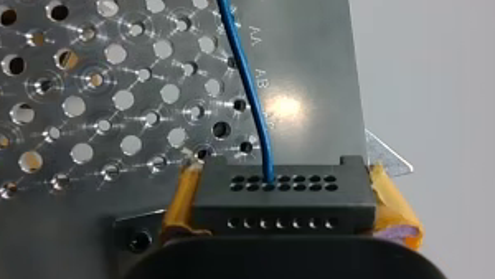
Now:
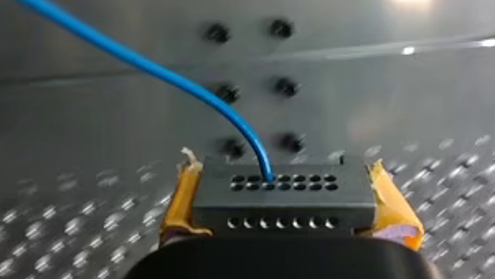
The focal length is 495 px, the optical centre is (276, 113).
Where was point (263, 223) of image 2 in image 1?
moved
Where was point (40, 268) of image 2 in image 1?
out of view
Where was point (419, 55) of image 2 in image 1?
out of view
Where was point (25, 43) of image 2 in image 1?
out of view
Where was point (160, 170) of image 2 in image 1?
out of view
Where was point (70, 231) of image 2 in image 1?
out of view
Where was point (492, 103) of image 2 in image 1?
out of view
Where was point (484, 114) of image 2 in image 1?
out of view
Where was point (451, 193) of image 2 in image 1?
out of view
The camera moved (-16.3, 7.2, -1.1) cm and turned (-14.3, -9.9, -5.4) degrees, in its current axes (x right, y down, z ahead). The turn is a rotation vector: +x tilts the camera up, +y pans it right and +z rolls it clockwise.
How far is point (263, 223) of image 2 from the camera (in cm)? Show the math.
Same point in image 1: it moved, so can't triangulate
Estimated depth: about 11.4 cm
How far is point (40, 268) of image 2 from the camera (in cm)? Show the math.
Same point in image 1: out of view, so can't triangulate
Estimated depth: about 26.6 cm
